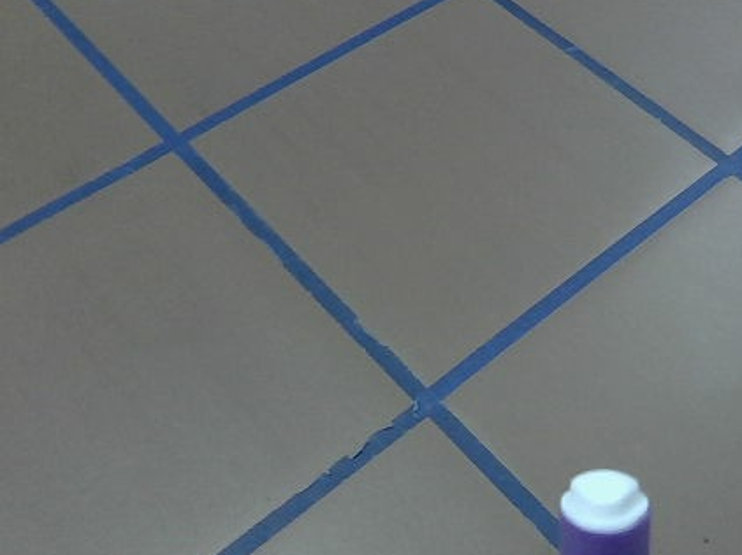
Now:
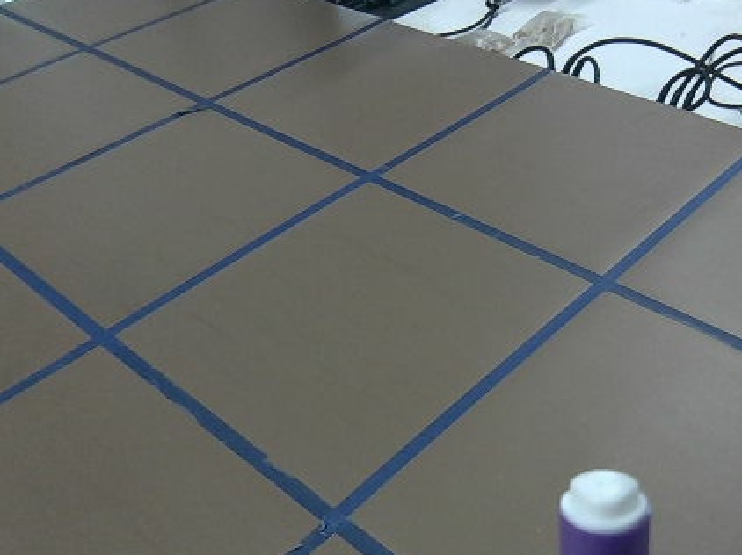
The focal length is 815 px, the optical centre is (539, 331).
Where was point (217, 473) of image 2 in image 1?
[304, 327]
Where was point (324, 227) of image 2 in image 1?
[419, 39]
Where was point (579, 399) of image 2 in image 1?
[691, 304]
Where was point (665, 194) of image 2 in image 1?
out of view
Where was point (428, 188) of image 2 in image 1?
[538, 7]
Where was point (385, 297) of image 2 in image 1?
[487, 143]
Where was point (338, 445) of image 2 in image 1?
[432, 316]
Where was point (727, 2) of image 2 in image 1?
out of view
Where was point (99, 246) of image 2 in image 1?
[166, 23]
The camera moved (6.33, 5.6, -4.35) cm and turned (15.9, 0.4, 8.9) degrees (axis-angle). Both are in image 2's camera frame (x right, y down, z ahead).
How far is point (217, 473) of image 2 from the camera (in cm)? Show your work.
Same point in image 1: (304, 327)
Lens distortion: small
Without the rotation = (304, 327) rotated by (-15.9, -0.4, -8.9) degrees = (308, 598)
Shift in y = 598 - 473 = 125 px
Pixels from centre = 598 - 331 = 267 px
Depth = (focal length · move down - pixels from centre · move ahead) / shift = (815 · 5.6 - 267 · (-4.35)) / 125 = (4564 - (-1161.45)) / 125 = 5725.45 / 125 = 45.8 cm
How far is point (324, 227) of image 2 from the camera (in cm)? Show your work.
Same point in image 1: (419, 39)
Lens distortion: small
Without the rotation = (419, 39) rotated by (-15.9, -0.4, -8.9) degrees = (395, 297)
Shift in x = 395 - 324 = 71 px
Pixels from centre = 395 - 539 = -144 px
Depth = (focal length · move right - pixels from centre · move ahead) / shift = (815 · 6.33 - (-144) · (-4.35)) / 71 = (5158.95 - 626.4) / 71 = 4532.55 / 71 = 63.8 cm
